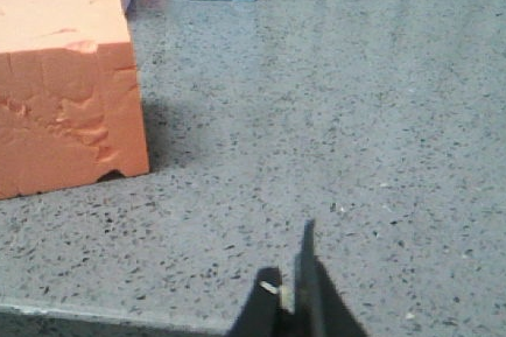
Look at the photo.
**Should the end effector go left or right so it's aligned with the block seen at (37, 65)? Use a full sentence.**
Measured against the claw, the block seen at (37, 65) lies left.

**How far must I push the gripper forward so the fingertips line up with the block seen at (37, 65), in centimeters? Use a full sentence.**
Ignoring sideways offset, the block seen at (37, 65) is ahead of the fingertips along the tool axis by 9.8 centimeters.

